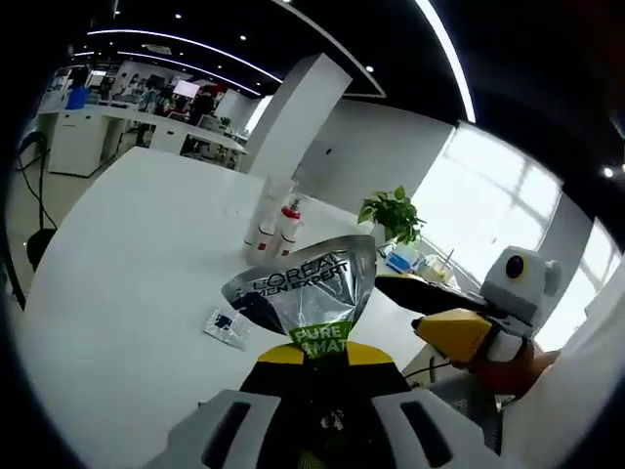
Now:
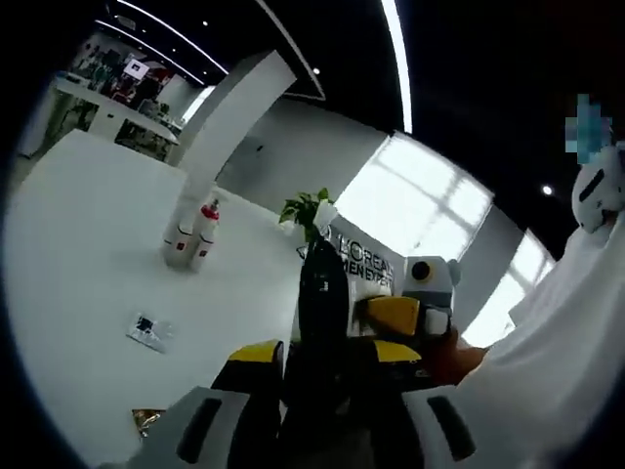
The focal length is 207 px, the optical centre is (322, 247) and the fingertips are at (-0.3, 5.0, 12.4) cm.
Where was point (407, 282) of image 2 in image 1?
[501, 279]
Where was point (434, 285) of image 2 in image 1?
[526, 287]
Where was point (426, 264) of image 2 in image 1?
[521, 259]
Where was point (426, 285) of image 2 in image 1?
[518, 286]
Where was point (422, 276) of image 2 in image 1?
[515, 273]
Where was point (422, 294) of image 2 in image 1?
[512, 298]
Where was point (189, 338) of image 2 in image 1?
[269, 336]
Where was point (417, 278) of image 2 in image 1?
[510, 276]
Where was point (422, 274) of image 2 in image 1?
[515, 271]
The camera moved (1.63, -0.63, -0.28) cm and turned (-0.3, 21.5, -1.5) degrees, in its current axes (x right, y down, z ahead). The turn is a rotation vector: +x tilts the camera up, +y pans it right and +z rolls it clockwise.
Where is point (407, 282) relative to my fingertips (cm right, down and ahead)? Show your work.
In image 1: (501, 279)
Lens distortion: too large to triangulate
Depth ≈ 21.5 cm
Right of the camera ≈ 9.6 cm
Down from the camera ≈ 4.0 cm
From the fingertips = (right, down, depth) − fingertips = (9.6, 4.0, 21.5) − (-0.3, 5.0, 12.4) = (9.9, -1.0, 9.1) cm
Would closing now pinch that exact spot? no
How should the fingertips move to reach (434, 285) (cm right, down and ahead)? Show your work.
In image 1: (526, 287)
Lens distortion: too large to triangulate
Depth ≈ 19.8 cm
Right of the camera ≈ 12.1 cm
Down from the camera ≈ 4.2 cm
From the fingertips = (right, down, depth) − fingertips = (12.1, 4.2, 19.8) − (-0.3, 5.0, 12.4) = (12.4, -0.8, 7.4) cm
Would closing now pinch that exact spot? no
